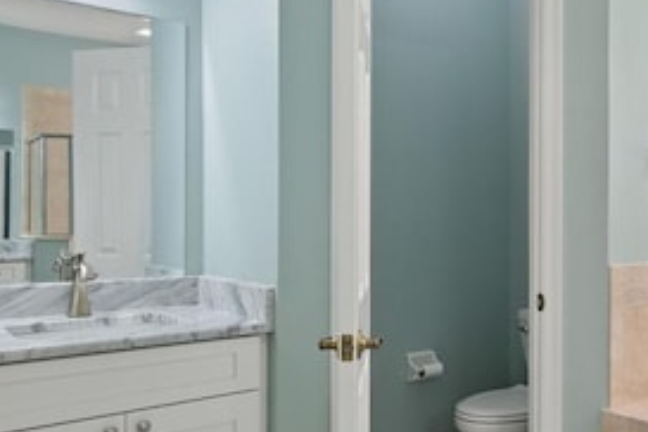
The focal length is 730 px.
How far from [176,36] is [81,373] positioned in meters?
1.21

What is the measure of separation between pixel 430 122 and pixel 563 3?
1.13 m

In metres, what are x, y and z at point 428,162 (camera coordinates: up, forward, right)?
(0.24, 3.28, 0.48)

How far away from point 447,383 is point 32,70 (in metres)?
2.09

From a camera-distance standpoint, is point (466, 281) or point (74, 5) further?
point (466, 281)

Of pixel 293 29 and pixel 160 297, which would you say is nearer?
pixel 293 29

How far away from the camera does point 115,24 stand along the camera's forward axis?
2535 millimetres

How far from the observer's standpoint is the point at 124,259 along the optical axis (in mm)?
2570

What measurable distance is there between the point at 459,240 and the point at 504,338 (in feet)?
1.81

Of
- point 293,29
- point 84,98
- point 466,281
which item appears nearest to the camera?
point 293,29

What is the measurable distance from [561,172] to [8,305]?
1722 millimetres

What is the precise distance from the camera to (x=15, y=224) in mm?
2425

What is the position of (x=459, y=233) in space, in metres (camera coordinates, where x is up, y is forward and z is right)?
(-0.08, 3.36, 0.64)

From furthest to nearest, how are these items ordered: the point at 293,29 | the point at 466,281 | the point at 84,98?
the point at 466,281 → the point at 84,98 → the point at 293,29

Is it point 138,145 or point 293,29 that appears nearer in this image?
point 293,29

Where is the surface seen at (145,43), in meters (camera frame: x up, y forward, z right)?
(0.58, 2.58, -0.57)

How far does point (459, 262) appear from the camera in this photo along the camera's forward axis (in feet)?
11.0

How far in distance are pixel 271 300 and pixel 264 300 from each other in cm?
3

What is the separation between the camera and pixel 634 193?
7.67ft

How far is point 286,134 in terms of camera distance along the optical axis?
2148 mm

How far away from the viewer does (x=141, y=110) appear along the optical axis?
2.59 meters

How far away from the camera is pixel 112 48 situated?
99.9 inches

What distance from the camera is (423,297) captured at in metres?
3.26
